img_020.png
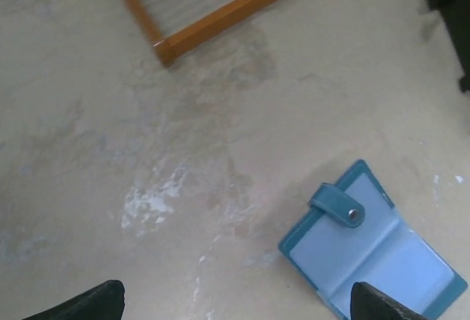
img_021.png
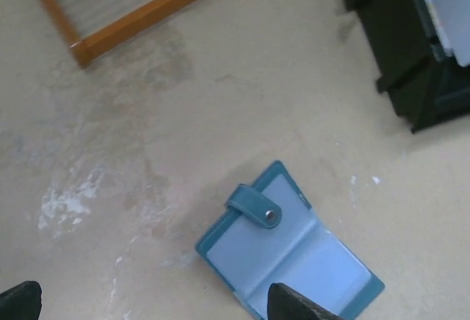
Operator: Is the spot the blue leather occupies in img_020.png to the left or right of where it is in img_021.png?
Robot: right
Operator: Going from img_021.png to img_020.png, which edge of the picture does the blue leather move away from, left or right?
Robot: left
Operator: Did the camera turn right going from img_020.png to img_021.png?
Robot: yes
